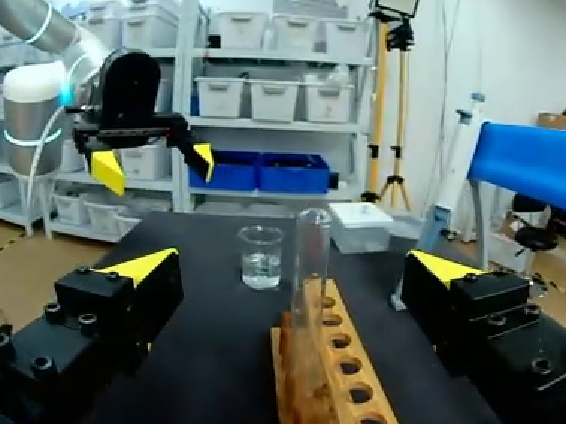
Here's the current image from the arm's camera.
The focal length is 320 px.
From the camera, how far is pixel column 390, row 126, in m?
2.331 m
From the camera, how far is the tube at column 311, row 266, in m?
0.183 m
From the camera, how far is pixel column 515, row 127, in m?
0.256 m
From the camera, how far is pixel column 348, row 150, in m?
2.395 m
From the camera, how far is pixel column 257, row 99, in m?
1.688 m
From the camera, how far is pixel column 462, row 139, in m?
0.313 m
